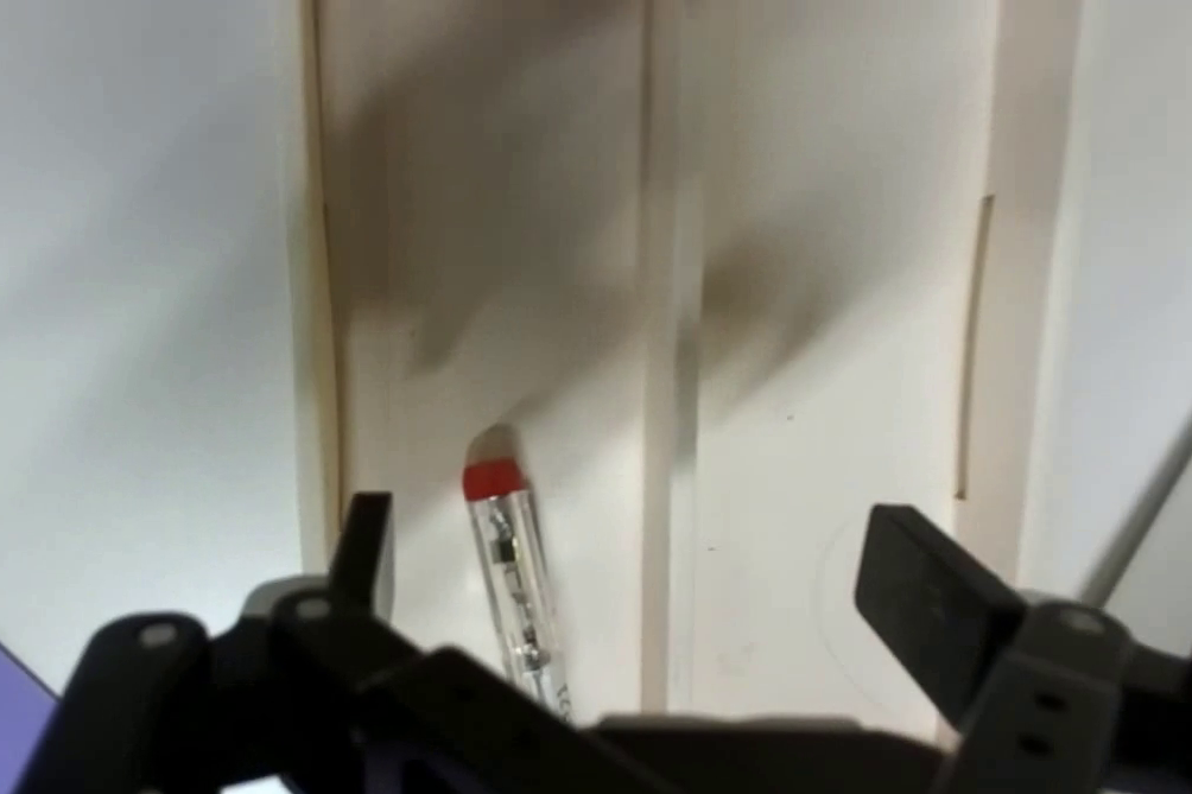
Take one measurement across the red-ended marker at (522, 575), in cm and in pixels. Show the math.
Real span ~ 1.7 cm
Edges: (485, 583), (549, 570)
Span in pixels = sqrt((549 - 485)**2 + (583 - 570)**2) = 65 px
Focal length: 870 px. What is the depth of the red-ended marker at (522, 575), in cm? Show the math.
Distance = focal length * real span / span in pixels = 870 * 1.7 / 65 = 22.8 cm
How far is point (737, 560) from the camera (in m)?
0.239
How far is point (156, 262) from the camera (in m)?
0.208
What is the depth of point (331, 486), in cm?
22.0
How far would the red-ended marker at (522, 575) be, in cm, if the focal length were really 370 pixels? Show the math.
Distance = focal length * real span / span in pixels = 370 * 1.7 / 65 = 9.7 cm
